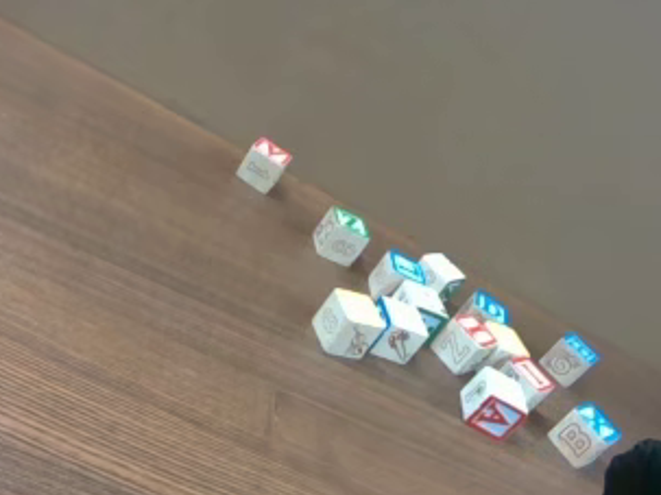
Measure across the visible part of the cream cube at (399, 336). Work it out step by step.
Actual size ≈ 3.7 cm
Edge pixels: (395, 360), (405, 304)
Apparent size = √((405 - 395)² + (360 - 304)²) = 57 px
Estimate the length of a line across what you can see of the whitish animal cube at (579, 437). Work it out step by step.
Actual size ≈ 4.0 cm
Edge pixels: (561, 453), (606, 415)
Apparent size = √((606 - 561)² + (453 - 415)²) = 59 px
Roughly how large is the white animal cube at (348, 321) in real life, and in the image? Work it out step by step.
Actual size ≈ 4.3 cm
Edge pixels: (325, 351), (367, 298)
Apparent size = √((367 - 325)² + (351 - 298)²) = 68 px
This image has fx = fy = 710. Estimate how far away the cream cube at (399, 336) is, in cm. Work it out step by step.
Distance from the camera = focal length · actual size / apparent size = 710 · 3.7 / 57 = 46.1 cm
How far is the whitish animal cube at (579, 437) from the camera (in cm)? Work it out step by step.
Distance from the camera = focal length · actual size / apparent size = 710 · 4.0 / 59 = 48.1 cm
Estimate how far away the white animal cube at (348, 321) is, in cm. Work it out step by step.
Distance from the camera = focal length · actual size / apparent size = 710 · 4.3 / 68 = 44.9 cm
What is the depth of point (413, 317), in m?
0.467
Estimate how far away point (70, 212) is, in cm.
41.6
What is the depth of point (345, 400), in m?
0.410
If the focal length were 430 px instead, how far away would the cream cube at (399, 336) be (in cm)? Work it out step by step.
Distance from the camera = focal length · actual size / apparent size = 430 · 3.7 / 57 = 27.9 cm
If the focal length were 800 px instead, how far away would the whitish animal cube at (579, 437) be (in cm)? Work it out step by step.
Distance from the camera = focal length · actual size / apparent size = 800 · 4.0 / 59 = 54.2 cm
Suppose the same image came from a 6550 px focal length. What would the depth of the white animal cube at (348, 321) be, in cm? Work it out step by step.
Distance from the camera = focal length · actual size / apparent size = 6550 · 4.3 / 68 = 414.2 cm
